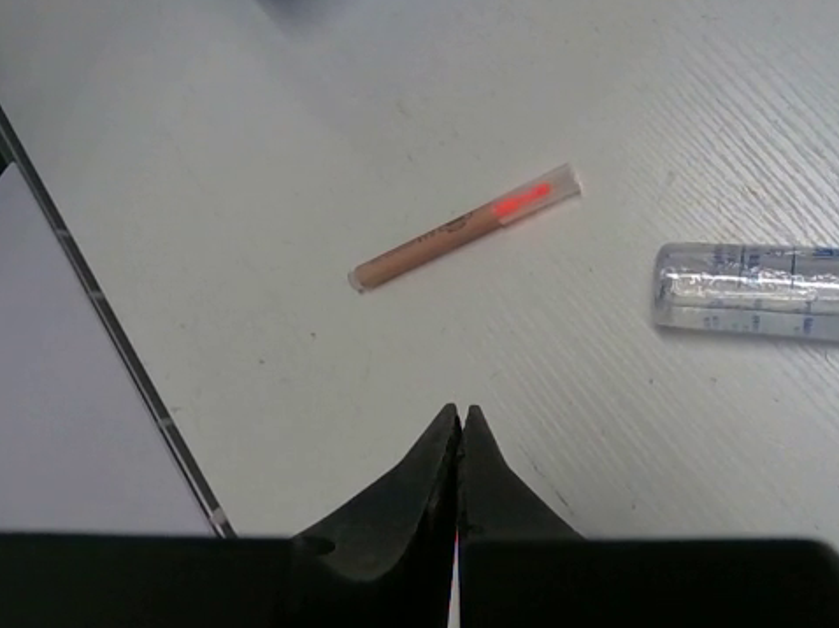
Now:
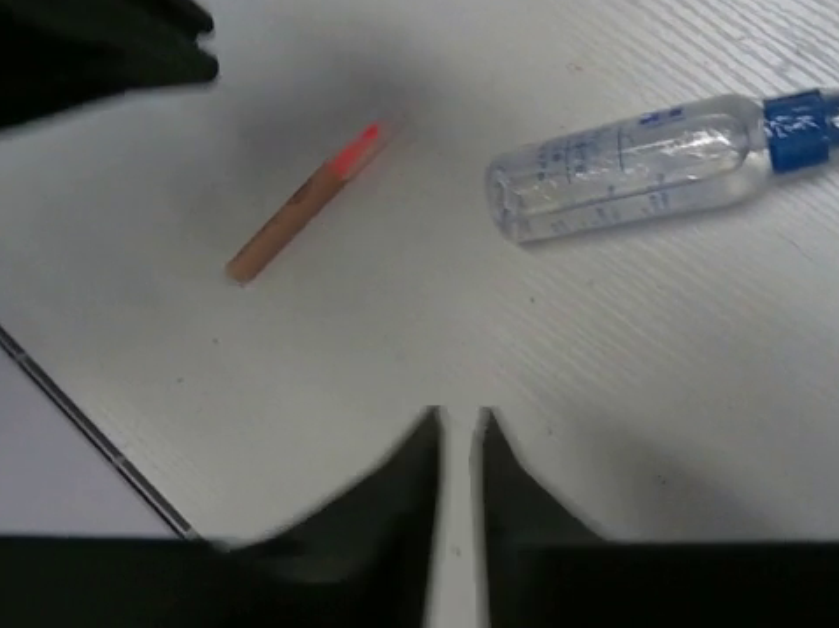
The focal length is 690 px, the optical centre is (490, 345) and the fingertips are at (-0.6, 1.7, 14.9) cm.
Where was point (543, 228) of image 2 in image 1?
[695, 320]
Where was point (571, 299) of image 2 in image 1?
[689, 389]
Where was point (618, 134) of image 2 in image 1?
[792, 257]
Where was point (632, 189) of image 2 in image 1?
[782, 307]
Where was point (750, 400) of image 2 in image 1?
[837, 523]
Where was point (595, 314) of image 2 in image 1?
[708, 409]
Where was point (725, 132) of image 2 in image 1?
out of view
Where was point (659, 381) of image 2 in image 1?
[753, 484]
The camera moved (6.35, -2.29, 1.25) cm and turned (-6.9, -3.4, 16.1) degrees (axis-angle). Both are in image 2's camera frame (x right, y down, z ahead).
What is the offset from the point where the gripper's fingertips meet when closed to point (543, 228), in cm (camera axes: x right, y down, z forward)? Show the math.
Same point in image 1: (695, 320)
Lens distortion: small
Without the rotation = (695, 320) rotated by (6.9, 3.4, -16.1) degrees = (716, 172)
Disparity in x = 716 - 543 = 173 px
Pixels from centre = 716 - 490 = 226 px
Depth = (focal length * move right - pixels from centre * move ahead) / disparity = (690 * 6.35 - 226 * 1.25) / 173 = (4381.5 - 282.5) / 173 = 4099 / 173 = 23.7 cm
Right of the camera = (x - centre x) * depth / focal length = (543 - 490) * 23.7 / 690 = 1.8 cm
Down from the camera = (y - centre y) * depth / focal length = (228 - 345) * 23.7 / 690 = -4.0 cm
From the fingertips = (right, down, depth) - fingertips = (1.8, -4.0, 23.7) - (-0.6, 1.7, 14.9) = (2.4, -5.7, 8.8) cm
Between the fingers? no
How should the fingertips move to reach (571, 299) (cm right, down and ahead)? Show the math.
Same point in image 1: (689, 389)
Lens distortion: small
Without the rotation = (689, 389) rotated by (6.9, 3.4, -16.1) degrees = (727, 243)
Disparity in x = 727 - 571 = 156 px
Pixels from centre = 727 - 490 = 237 px
Depth = (focal length * move right - pixels from centre * move ahead) / disparity = (690 * 6.35 - 237 * 1.25) / 156 = (4381.5 - 296.25) / 156 = 4085.25 / 156 = 26.2 cm
Right of the camera = (x - centre x) * depth / focal length = (571 - 490) * 26.2 / 690 = 3.1 cm
Down from the camera = (y - centre y) * depth / focal length = (299 - 345) * 26.2 / 690 = -1.7 cm
From the fingertips = (right, down, depth) - fingertips = (3.1, -1.7, 26.2) - (-0.6, 1.7, 14.9) = (3.7, -3.4, 11.3) cm
Between the fingers? no
